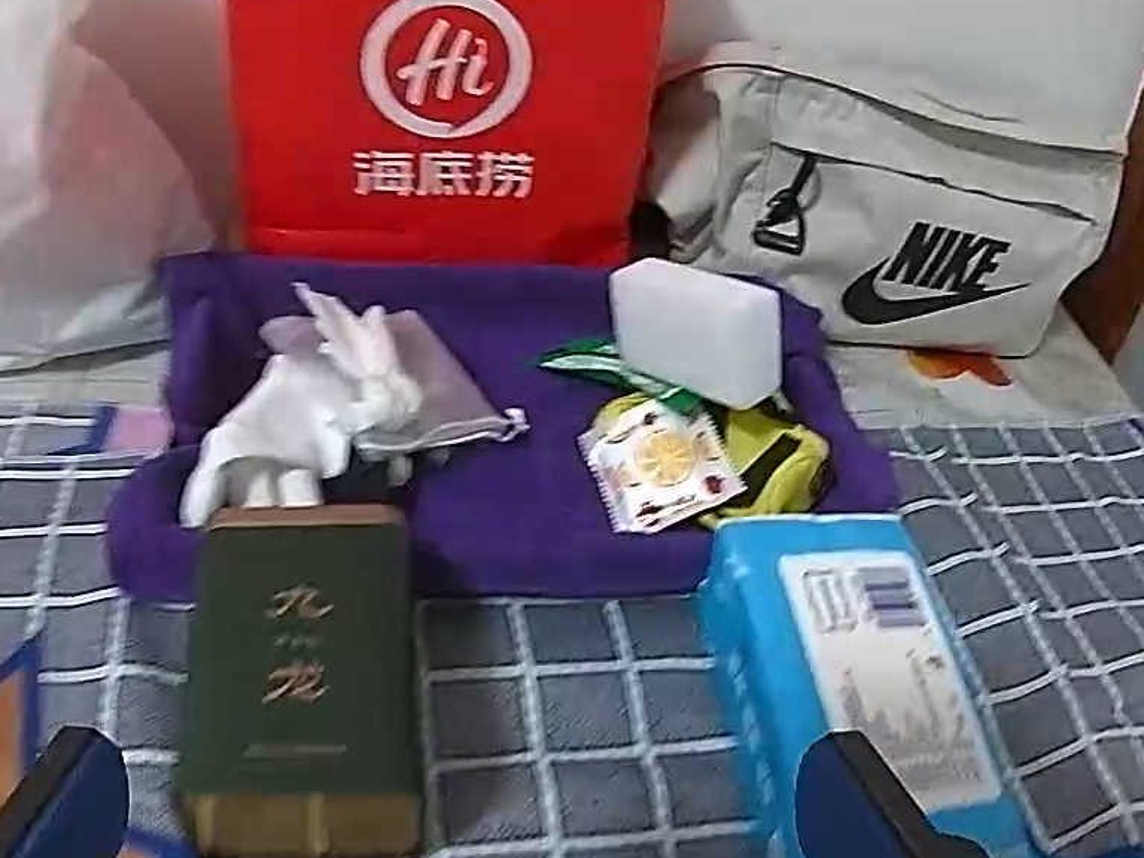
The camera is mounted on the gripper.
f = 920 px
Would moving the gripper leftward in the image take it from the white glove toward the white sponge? no
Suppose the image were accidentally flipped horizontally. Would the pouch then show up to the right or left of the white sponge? right
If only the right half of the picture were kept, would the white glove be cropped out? yes
